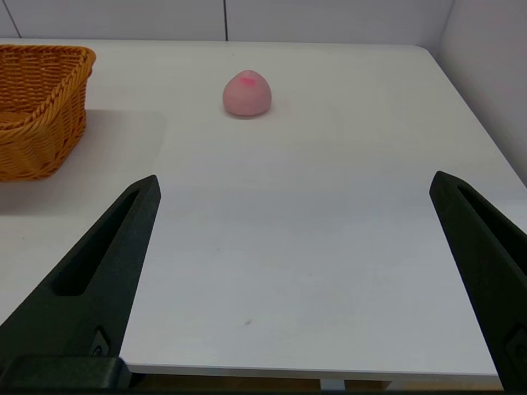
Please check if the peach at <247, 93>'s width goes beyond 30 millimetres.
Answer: Yes
